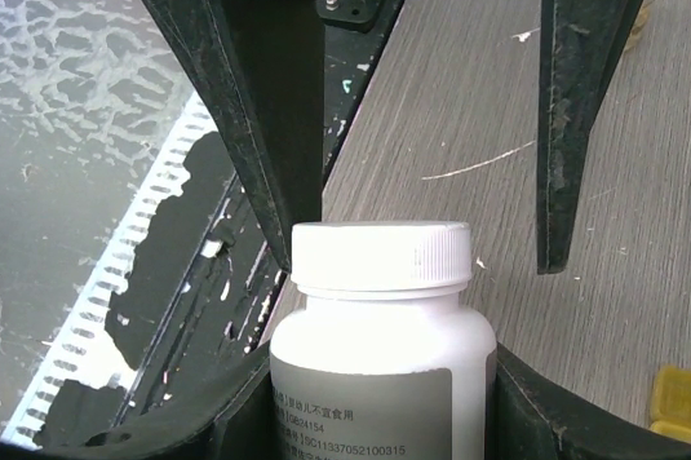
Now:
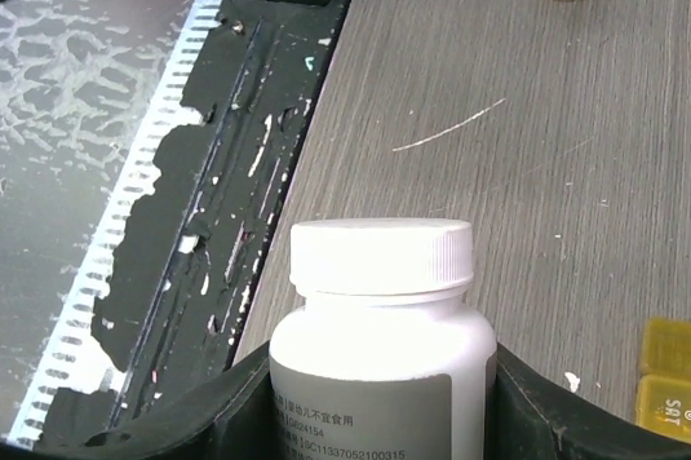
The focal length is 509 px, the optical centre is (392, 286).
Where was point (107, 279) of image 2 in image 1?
[126, 275]
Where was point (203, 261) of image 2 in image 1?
[225, 267]
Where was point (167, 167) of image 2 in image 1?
[196, 171]
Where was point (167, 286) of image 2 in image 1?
[186, 288]
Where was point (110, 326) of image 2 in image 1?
[125, 322]
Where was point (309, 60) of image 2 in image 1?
[346, 82]
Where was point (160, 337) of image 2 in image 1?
[175, 339]
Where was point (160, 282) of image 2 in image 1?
[180, 283]
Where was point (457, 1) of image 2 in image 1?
[494, 44]
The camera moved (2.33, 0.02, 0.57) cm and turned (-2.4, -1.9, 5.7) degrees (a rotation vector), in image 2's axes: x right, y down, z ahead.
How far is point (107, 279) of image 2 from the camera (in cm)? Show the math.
Match in image 1: (126, 275)
Lens distortion: small
Without the rotation = (126, 275) rotated by (2.4, 1.9, -5.7) degrees = (146, 279)
Parallax in x = 146 - 107 = 39 px
Pixels from centre = 146 - 392 = -246 px
Depth = (focal length · move right - pixels from centre · move ahead) / parallax = (509 · 2.33 - (-246) · 0.57) / 39 = (1185.97 - (-140.22)) / 39 = 1326.19 / 39 = 34.0 cm
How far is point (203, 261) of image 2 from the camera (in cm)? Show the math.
Match in image 1: (225, 267)
Lens distortion: small
Without the rotation = (225, 267) rotated by (2.4, 1.9, -5.7) degrees = (241, 262)
Parallax in x = 241 - 203 = 38 px
Pixels from centre = 241 - 392 = -151 px
Depth = (focal length · move right - pixels from centre · move ahead) / parallax = (509 · 2.33 - (-151) · 0.57) / 38 = (1185.97 - (-86.07)) / 38 = 1272.04 / 38 = 33.5 cm
